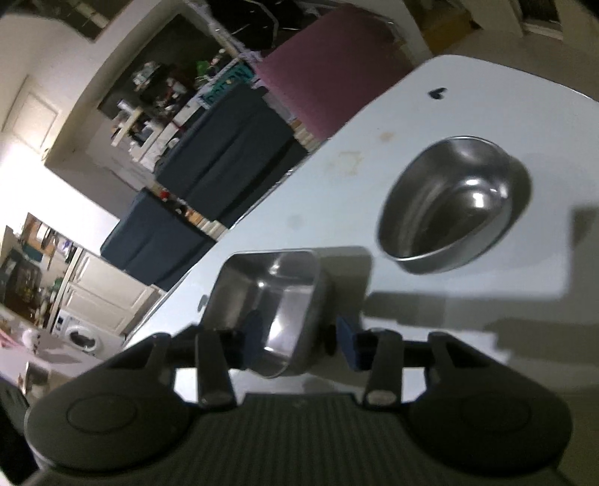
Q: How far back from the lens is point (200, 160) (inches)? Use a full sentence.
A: Point (200, 160) sits 28.3 in from the camera.
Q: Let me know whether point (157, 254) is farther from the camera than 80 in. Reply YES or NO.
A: NO
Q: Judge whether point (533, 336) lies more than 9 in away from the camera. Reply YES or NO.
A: NO
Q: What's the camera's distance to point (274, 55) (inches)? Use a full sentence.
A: The camera is separated from point (274, 55) by 47.4 in.
